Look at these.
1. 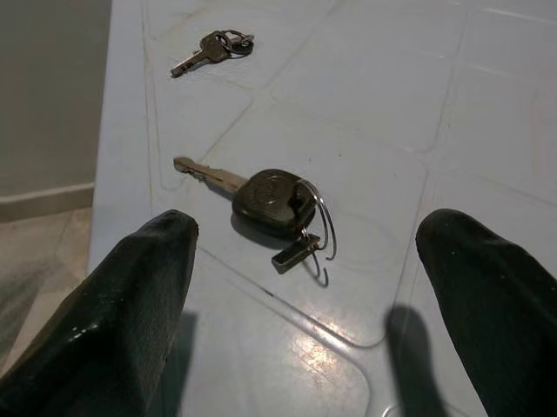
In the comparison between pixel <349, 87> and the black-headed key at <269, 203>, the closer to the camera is the black-headed key at <269, 203>.
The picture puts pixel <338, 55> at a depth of 250 mm.
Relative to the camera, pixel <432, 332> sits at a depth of 121 mm.
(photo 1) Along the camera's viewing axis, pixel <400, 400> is 107 mm out.
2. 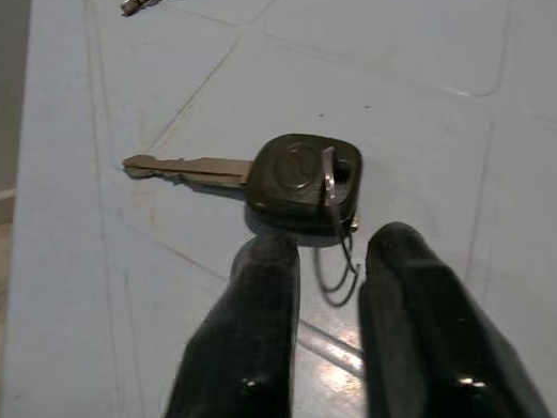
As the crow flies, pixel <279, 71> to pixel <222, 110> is 31 mm.
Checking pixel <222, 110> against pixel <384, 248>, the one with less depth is pixel <384, 248>.
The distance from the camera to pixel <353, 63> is 172 mm.
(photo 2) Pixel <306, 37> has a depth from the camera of 185 mm.
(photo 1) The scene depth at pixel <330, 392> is 108 mm.
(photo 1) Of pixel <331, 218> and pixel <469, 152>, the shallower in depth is pixel <331, 218>.
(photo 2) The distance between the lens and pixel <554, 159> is 135 mm.
